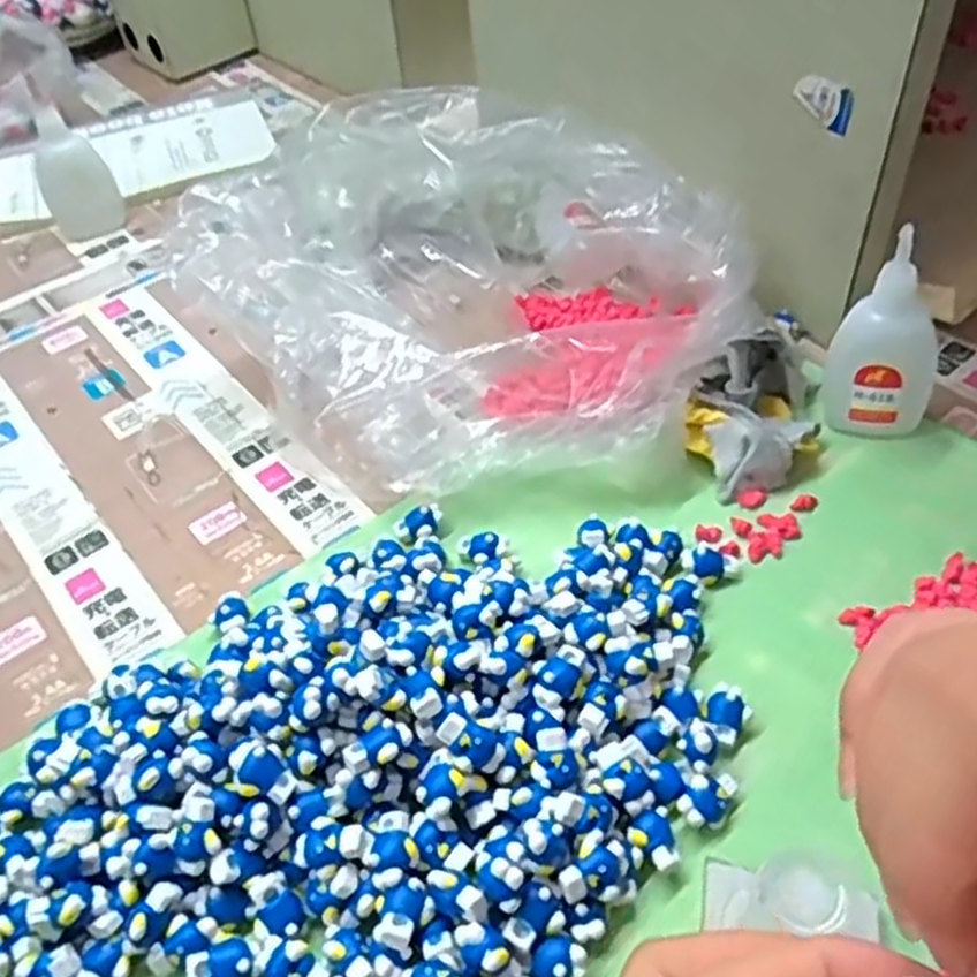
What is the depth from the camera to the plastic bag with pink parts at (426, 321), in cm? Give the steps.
Edges: (170, 269), (755, 269)
True span across the line of sight ≈ 28.4 cm
Span in the image = 755 - 170 = 585 px
Focal length ≈ 910 px
Depth = focal length · true span / span in the image = 910 · 28.4 / 585 = 44.2 cm
